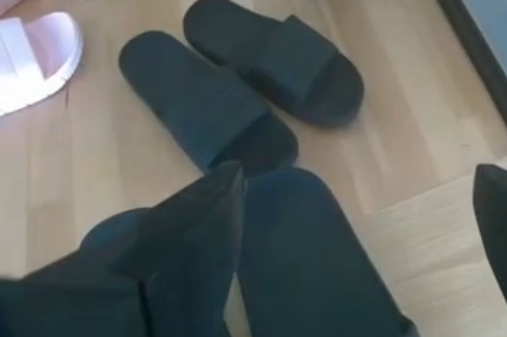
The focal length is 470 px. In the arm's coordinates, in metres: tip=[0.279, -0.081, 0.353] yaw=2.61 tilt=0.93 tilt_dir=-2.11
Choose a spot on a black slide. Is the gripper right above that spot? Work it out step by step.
Black slide: at (290, 63)
Going straight down, the gripper lands at: (335, 322)
Offset right in the image ~ -0.043 m
Offset up in the image ~ 0.278 m
Image right, in the arm's axes = (cos(yaw), sin(yaw)) = (cos(2.61), sin(2.61)) = (-0.862, 0.507)
Image up, in the arm's axes = (-sin(yaw), cos(yaw)) = (-0.507, -0.862)
Move = offset right * image right + offset up * image up = -0.043 * (-0.862, 0.507) + 0.278 * (-0.507, -0.862) = (-0.104, -0.261) m
New position = tip + move = (0.279, -0.081) + (-0.104, -0.261) = (0.175, -0.342) m
Length of the move = sqrt((-0.104)**2 + (-0.261)**2) = 0.281 m
Lined up (within 0.02 m)? 0.281 >= 0.02, so no
